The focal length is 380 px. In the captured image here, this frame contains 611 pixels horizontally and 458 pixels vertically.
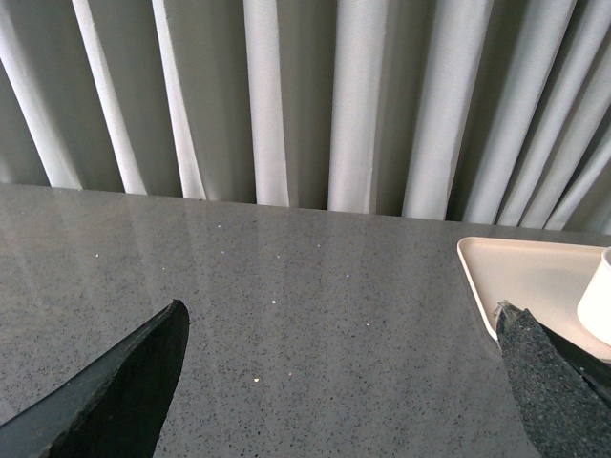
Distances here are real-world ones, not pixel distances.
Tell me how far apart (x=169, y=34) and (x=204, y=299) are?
35.9 cm

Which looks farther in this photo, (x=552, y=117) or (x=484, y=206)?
(x=484, y=206)

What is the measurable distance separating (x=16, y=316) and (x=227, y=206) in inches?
13.57

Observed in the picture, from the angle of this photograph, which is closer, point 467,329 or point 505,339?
point 505,339

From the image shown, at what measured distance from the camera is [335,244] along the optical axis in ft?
1.90

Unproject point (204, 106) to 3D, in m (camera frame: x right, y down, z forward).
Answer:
(-0.156, -0.201, 0.594)

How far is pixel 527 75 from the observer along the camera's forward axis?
0.50 meters

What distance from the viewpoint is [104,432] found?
0.216 feet

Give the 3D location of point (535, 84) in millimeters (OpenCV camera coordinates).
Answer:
(307, -200, 502)

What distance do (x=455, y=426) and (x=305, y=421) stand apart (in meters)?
0.13

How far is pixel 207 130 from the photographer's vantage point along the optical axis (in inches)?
24.34

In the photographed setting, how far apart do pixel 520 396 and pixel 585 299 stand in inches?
16.61

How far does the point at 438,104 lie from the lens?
1.768ft

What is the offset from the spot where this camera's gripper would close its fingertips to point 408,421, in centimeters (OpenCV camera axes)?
(8.3, 14.5, 23.6)

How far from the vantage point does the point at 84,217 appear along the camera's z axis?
640 millimetres

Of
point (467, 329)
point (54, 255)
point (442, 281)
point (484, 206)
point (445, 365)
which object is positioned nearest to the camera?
point (445, 365)

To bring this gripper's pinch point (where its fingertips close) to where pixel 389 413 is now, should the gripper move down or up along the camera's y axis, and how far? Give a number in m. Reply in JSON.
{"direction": "down", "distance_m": 0.141}

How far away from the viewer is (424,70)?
0.54 m

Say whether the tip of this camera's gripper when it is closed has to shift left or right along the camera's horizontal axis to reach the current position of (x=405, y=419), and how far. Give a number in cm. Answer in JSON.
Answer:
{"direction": "right", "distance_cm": 8.1}

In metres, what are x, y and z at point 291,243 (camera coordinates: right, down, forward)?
(-0.020, 0.014, 0.579)

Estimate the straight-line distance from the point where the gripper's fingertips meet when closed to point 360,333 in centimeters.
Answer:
33.9

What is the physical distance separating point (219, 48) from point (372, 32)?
229mm

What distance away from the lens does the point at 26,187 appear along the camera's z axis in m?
0.73

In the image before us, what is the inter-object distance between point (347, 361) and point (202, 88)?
447 millimetres

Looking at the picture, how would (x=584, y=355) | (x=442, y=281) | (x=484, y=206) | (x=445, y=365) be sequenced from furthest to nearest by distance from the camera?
(x=484, y=206), (x=442, y=281), (x=445, y=365), (x=584, y=355)

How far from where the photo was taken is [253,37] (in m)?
0.52
